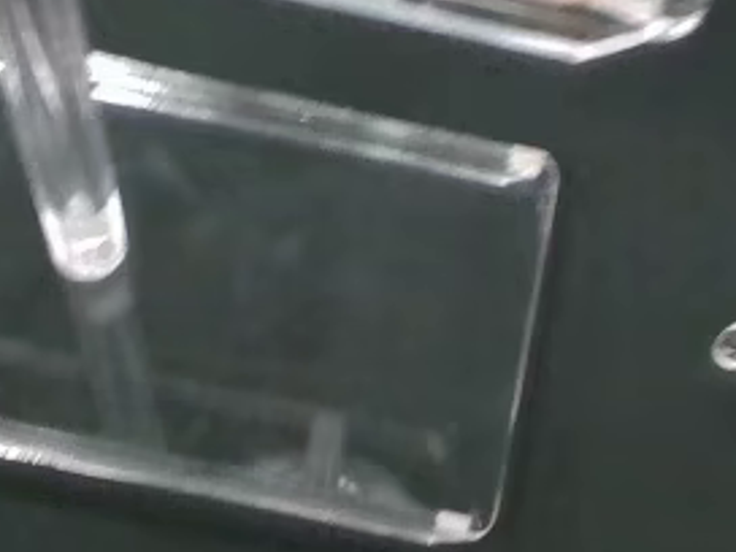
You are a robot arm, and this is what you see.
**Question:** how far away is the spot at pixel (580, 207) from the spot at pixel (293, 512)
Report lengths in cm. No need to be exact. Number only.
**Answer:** 10

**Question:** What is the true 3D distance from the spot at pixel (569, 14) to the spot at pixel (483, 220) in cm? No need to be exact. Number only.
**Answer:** 19

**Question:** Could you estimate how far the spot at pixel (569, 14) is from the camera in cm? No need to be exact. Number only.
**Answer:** 19

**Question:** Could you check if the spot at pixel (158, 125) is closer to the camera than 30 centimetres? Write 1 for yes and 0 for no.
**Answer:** 0

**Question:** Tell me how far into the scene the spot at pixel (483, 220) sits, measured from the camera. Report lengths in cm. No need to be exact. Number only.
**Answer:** 38

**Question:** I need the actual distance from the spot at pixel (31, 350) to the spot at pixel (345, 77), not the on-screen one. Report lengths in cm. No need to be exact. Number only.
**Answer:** 10

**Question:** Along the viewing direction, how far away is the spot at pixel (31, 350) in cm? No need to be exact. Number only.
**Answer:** 36

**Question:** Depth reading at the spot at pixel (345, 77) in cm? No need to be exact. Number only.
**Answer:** 40

